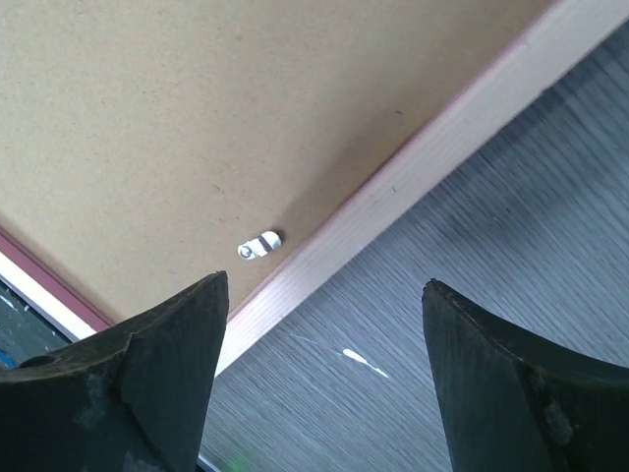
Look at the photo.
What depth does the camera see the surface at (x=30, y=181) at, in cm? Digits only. 21.2
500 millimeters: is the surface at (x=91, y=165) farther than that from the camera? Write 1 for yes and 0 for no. 0
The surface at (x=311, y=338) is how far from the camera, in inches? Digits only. 8.3
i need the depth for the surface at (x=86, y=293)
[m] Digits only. 0.235
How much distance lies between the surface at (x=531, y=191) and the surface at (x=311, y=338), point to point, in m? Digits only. 0.121
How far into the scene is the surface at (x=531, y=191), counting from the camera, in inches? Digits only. 5.9
